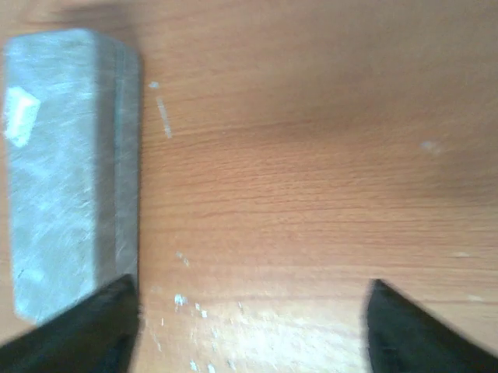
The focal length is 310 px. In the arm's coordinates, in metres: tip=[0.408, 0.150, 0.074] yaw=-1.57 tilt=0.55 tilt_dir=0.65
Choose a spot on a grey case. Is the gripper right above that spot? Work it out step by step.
Grey case: at (73, 85)
Spot straight below the gripper: (296, 244)
Gap right in the image ~ -0.102 m
Gap up in the image ~ 0.080 m
Image right, in the arm's axes = (cos(yaw), sin(yaw)) = (cos(-1.57), sin(-1.57)) = (0.001, -1.000)
Image up, in the arm's axes = (-sin(yaw), cos(yaw)) = (1.000, 0.001)
Move = gap right * image right + gap up * image up = -0.102 * (0.001, -1.000) + 0.080 * (1.000, 0.001) = (0.080, 0.102) m
Target = tip + move = (0.408, 0.150) + (0.080, 0.102) = (0.488, 0.252) m
Distance to move = sqrt(0.080**2 + 0.102**2) = 0.130 m
Lined up (within 0.02 m)? 0.130 >= 0.02, so no
